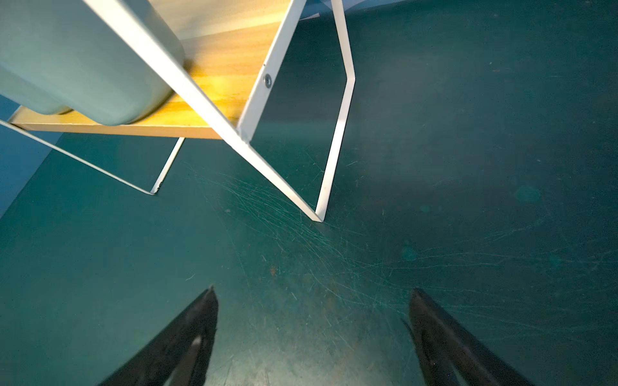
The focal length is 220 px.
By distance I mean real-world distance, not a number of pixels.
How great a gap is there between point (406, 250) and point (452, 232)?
0.148 ft

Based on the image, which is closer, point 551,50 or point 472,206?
point 472,206

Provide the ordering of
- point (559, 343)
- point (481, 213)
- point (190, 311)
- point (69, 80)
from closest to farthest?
point (190, 311)
point (69, 80)
point (559, 343)
point (481, 213)

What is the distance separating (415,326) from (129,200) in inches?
17.33

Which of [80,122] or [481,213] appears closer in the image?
[80,122]

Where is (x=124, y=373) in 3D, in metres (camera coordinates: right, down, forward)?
(-0.051, 0.049, 0.060)

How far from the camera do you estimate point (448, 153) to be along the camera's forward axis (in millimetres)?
237

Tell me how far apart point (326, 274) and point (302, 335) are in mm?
56

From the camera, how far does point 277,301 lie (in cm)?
22.6

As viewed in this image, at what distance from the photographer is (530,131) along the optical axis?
22.0cm

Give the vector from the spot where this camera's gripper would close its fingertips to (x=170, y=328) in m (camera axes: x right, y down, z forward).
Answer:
(-0.048, -0.004, -0.020)

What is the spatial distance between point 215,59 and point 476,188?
25.3 cm

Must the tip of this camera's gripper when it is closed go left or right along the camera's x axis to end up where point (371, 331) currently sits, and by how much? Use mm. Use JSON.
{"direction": "right", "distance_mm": 56}

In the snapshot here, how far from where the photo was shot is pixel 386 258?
0.213 m

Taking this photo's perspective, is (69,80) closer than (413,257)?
Yes

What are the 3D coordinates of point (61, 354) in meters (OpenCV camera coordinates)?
(-0.314, 0.201, 0.276)

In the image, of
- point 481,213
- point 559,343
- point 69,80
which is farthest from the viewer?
point 481,213

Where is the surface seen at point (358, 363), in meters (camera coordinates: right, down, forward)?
(0.044, 0.142, 0.185)

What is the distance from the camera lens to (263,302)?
0.229 m

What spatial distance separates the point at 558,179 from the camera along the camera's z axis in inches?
7.74

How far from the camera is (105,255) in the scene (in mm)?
327

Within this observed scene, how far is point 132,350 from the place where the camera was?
25.1 cm

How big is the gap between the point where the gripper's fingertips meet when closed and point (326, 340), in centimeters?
13.3

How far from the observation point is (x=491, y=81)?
0.839 feet

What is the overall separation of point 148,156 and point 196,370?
43.0cm

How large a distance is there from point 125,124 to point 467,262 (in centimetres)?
28.7

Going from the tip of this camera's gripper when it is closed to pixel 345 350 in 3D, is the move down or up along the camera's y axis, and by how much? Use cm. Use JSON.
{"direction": "down", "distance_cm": 8.5}
